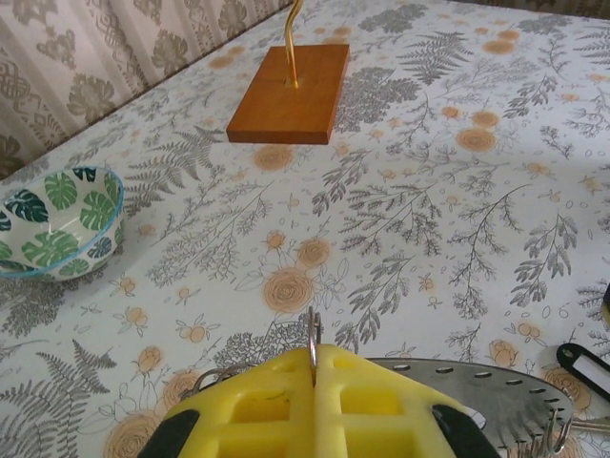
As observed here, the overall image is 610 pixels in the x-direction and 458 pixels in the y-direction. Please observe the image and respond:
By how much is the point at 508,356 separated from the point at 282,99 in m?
0.364

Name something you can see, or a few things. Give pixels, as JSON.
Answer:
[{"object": "thin metal ring", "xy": [312, 329]}]

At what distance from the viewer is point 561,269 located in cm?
28.6

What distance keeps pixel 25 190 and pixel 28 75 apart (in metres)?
0.195

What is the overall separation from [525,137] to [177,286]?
0.378 meters

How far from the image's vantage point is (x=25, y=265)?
32.1cm

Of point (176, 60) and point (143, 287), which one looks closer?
point (143, 287)

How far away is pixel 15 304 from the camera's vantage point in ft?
1.067

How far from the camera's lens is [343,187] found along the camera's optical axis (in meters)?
0.372

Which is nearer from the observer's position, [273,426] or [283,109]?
[273,426]

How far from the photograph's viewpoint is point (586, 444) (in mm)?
213

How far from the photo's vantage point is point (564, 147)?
0.372 metres

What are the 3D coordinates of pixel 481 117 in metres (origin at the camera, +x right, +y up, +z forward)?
(0.197, 0.127, 0.419)

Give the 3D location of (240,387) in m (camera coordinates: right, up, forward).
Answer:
(-0.013, -0.031, 0.072)

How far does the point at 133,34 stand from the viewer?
0.518 metres

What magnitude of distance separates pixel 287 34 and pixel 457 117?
0.722ft

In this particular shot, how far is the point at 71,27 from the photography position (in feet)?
1.498

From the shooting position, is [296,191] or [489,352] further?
[296,191]
